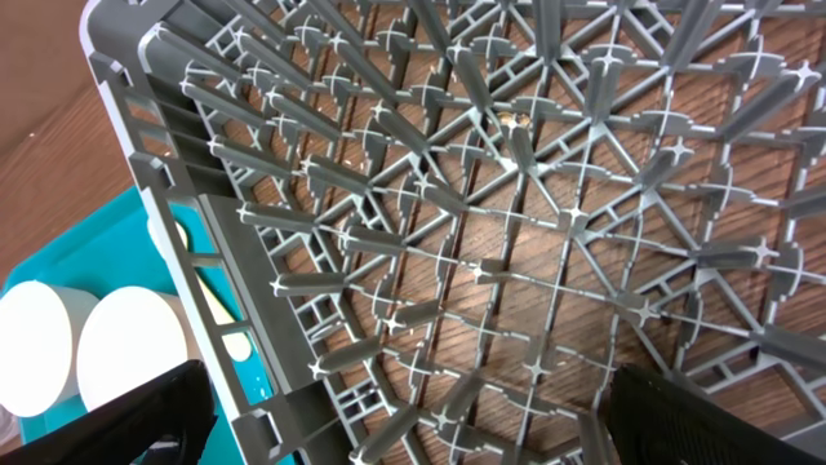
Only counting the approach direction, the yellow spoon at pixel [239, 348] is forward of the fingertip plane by 20 centimetres.
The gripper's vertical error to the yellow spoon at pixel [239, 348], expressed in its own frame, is 16 centimetres down.
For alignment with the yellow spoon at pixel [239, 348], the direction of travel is left.
